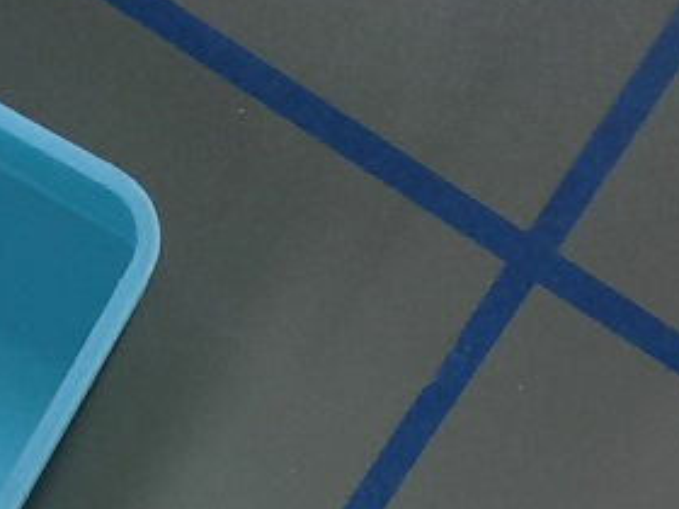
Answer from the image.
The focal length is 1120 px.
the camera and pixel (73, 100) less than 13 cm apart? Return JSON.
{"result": false}

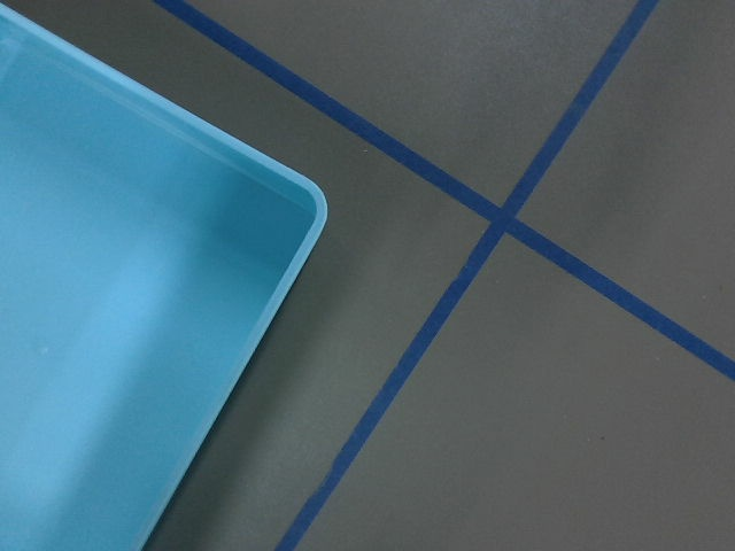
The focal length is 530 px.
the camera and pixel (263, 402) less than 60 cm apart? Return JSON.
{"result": true}

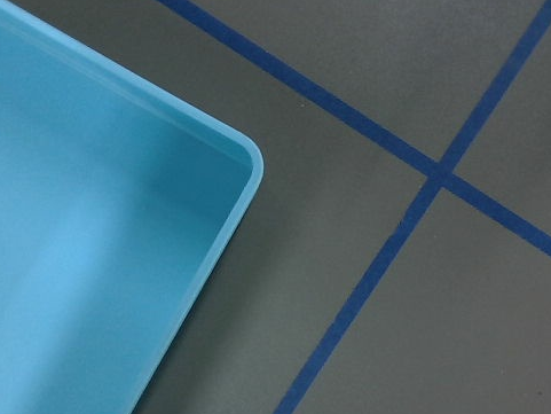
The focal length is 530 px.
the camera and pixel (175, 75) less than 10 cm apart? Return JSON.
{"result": false}

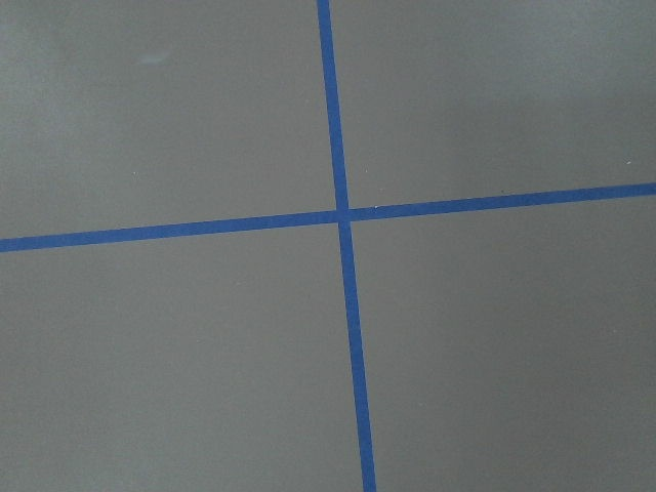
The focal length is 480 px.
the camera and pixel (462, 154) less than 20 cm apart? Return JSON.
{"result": false}

